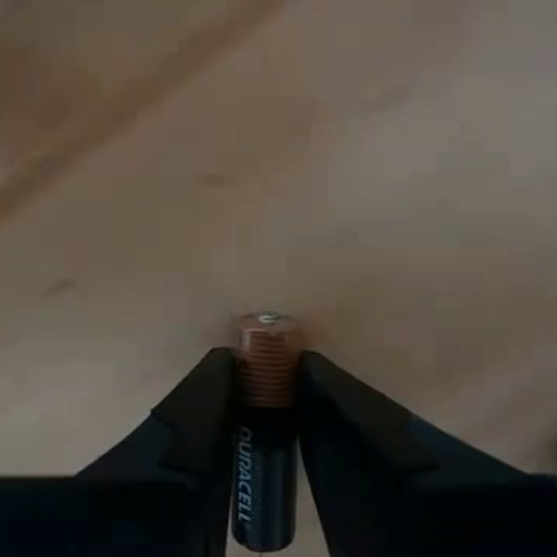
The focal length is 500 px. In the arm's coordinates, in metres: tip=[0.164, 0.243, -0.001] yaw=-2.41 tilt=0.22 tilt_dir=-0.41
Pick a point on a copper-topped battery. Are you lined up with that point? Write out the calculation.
Copper-topped battery: at (268, 353)
Where the gripper would land: (262, 370)
Offset right in the picture: about 0.002 m
Offset up in the picture: about 0.006 m
Picture right, in the arm's axes = (cos(yaw), sin(yaw)) = (cos(-2.41), sin(-2.41)) = (-0.744, -0.668)
Picture up, in the arm's axes = (-sin(yaw), cos(yaw)) = (0.668, -0.744)
Move = offset right * picture right + offset up * picture up = 0.002 * (-0.744, -0.668) + 0.006 * (0.668, -0.744) = (0.003, -0.006) m
Goal = tip + move = (0.164, 0.243) + (0.003, -0.006) = (0.167, 0.237) m
Distance to move = sqrt(0.003^2 + (-0.006)^2) = 0.007 m
Lined up (within 0.02 m)? 0.007 < 0.02, so yes
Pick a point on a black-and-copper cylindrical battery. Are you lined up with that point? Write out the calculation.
Black-and-copper cylindrical battery: at (265, 466)
Where the gripper would land: (262, 370)
Offset right in the picture: about 0.002 m
Offset up in the picture: about -0.015 m
Picture right, in the arm's axes = (cos(yaw), sin(yaw)) = (cos(-2.41), sin(-2.41)) = (-0.744, -0.668)
Picture up, in the arm's axes = (-sin(yaw), cos(yaw)) = (0.668, -0.744)
Move = offset right * picture right + offset up * picture up = 0.002 * (-0.744, -0.668) + (-0.015) * (0.668, -0.744) = (-0.012, 0.010) m
Goal = tip + move = (0.164, 0.243) + (-0.012, 0.010) = (0.152, 0.253) m
Distance to move = sqrt((-0.012)^2 + 0.010^2) = 0.016 m
Lined up (within 0.02 m)? 0.016 < 0.02, so yes
